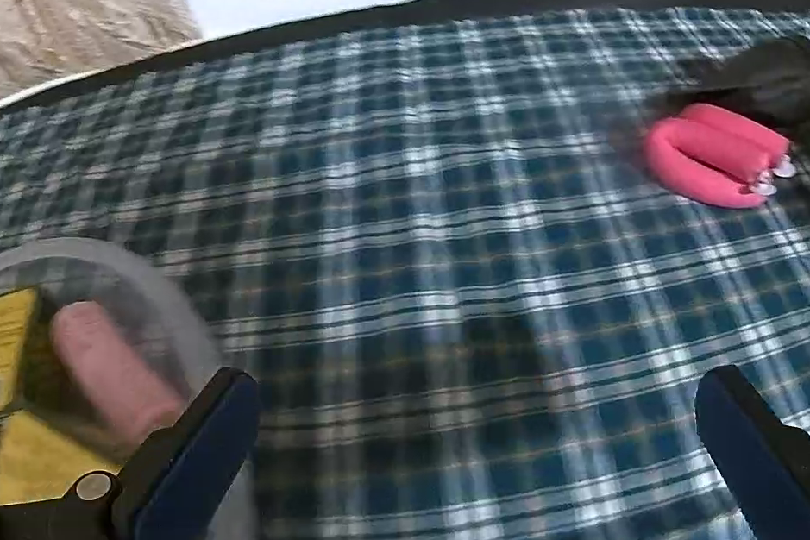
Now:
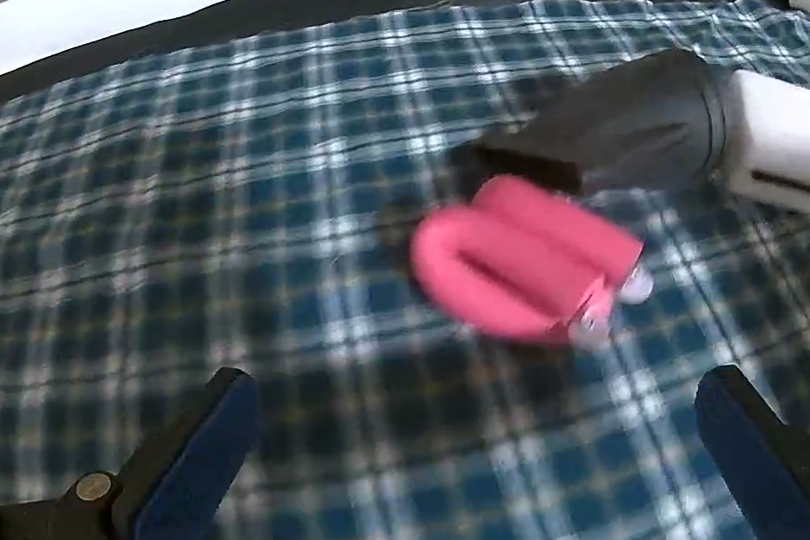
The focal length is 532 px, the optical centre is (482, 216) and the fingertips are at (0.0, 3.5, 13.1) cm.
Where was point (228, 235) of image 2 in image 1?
[501, 140]
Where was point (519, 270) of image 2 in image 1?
[716, 156]
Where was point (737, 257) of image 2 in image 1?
out of view
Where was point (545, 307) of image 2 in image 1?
[734, 176]
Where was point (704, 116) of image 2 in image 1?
out of view
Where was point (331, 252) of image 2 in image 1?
[582, 152]
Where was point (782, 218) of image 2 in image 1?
out of view
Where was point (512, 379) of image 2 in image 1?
[714, 226]
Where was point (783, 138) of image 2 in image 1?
out of view
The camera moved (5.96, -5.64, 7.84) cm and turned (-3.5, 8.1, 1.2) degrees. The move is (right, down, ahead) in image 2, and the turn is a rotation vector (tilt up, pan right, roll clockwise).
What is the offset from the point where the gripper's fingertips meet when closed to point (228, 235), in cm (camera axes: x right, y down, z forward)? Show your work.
Match in image 1: (501, 140)
Lens distortion: too large to triangulate
Depth by eye ≈ 16.7 cm
Right of the camera ≈ -8.7 cm
Down from the camera ≈ 0.6 cm
From the fingertips = (right, down, depth) − fingertips = (-8.7, 0.6, 16.7) − (0.0, 3.5, 13.1) = (-8.7, -2.9, 3.6) cm
Would closing now pinch that exact spot? no
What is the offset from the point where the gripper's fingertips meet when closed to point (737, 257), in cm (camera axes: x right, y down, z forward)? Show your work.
Match in image 1: out of view, so can't triangulate
Depth by eye ≈ 17.8 cm
Right of the camera ≈ 9.3 cm
Down from the camera ≈ 1.5 cm
From the fingertips = (right, down, depth) − fingertips = (9.3, 1.5, 17.8) − (0.0, 3.5, 13.1) = (9.3, -2.0, 4.7) cm
Would closing now pinch that exact spot? no
